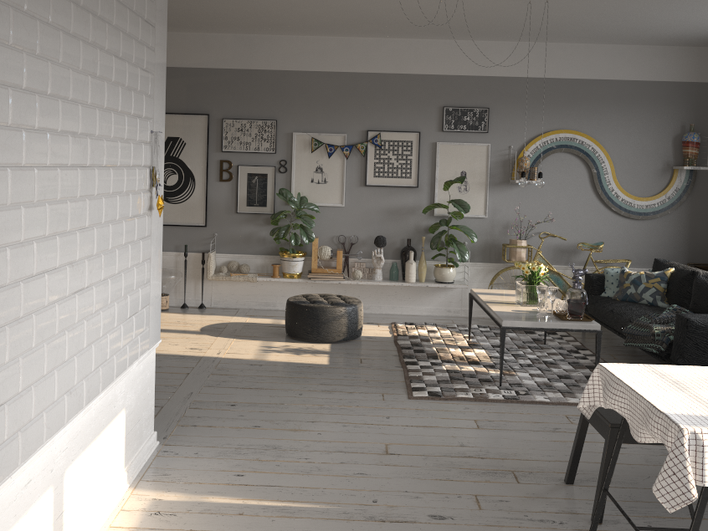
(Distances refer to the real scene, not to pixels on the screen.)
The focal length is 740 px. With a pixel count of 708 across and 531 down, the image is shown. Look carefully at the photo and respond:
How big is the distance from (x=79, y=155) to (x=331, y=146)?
5.34 metres

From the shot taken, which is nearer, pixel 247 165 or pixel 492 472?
pixel 492 472

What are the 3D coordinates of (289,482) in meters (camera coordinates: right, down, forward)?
(-0.33, 1.08, 3.81)

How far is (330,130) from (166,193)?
193 cm

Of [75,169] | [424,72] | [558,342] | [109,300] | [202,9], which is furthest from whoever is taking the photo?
[424,72]

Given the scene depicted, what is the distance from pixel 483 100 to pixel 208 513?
5.73 metres

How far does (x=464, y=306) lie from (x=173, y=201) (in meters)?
3.39

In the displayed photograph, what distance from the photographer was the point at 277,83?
25.9 ft

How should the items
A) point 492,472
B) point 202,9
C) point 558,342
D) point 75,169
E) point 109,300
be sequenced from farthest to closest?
1. point 558,342
2. point 202,9
3. point 492,472
4. point 109,300
5. point 75,169

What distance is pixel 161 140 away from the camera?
3.92m

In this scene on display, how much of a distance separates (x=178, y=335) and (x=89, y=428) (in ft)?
12.2

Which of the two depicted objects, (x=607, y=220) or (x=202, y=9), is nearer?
(x=202, y=9)

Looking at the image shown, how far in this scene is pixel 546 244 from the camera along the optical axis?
814 cm

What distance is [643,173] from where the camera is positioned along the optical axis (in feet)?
26.4

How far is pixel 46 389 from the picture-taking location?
8.42 feet

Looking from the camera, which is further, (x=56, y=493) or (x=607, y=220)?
(x=607, y=220)

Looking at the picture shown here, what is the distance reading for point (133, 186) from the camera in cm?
345

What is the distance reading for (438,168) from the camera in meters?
8.00

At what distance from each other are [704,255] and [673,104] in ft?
5.46

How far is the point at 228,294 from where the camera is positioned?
8188 millimetres

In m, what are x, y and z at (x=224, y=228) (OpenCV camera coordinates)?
(-1.42, -0.40, 8.10)

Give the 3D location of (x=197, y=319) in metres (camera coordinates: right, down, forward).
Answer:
(-1.59, 0.54, 7.55)

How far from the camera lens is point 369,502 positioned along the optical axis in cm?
363
